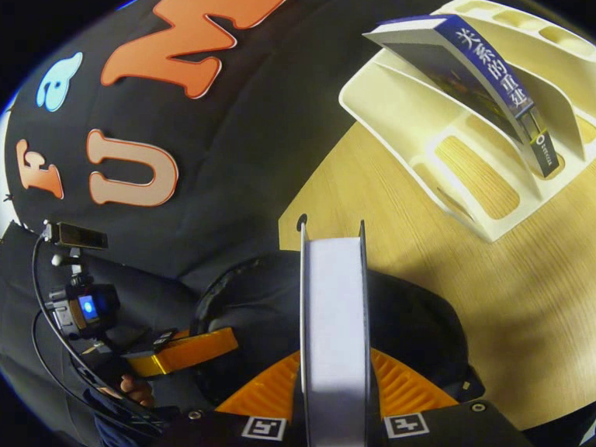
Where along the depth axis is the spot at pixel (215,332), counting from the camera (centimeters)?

20.2 centimeters

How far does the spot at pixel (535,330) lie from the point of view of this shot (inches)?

5.3 inches

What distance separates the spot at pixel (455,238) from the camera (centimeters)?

27.1 centimeters

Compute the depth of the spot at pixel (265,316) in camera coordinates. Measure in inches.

8.5 inches

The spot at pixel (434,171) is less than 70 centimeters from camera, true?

Yes

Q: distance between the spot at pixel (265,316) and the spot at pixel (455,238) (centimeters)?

25.0 centimeters

